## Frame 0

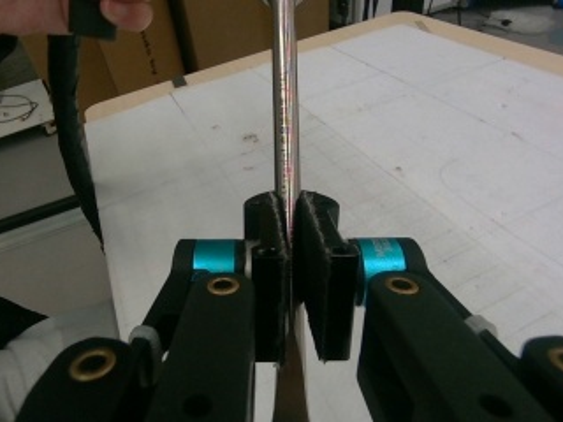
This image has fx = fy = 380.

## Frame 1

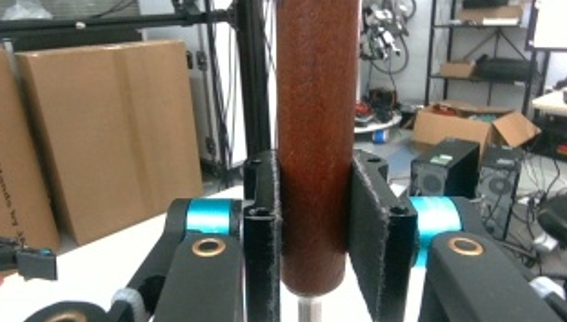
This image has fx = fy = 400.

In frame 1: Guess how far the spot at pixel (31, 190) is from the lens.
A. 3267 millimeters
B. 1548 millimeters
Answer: B. 1548 millimeters
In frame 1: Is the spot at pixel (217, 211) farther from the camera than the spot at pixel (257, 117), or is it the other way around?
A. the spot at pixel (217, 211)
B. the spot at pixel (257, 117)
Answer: B. the spot at pixel (257, 117)
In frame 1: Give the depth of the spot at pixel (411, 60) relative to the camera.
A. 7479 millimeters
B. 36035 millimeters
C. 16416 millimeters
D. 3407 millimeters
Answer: D. 3407 millimeters
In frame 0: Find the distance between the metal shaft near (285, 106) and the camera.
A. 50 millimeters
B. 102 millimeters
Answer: B. 102 millimeters
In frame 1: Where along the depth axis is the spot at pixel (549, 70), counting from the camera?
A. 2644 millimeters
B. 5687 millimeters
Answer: A. 2644 millimeters
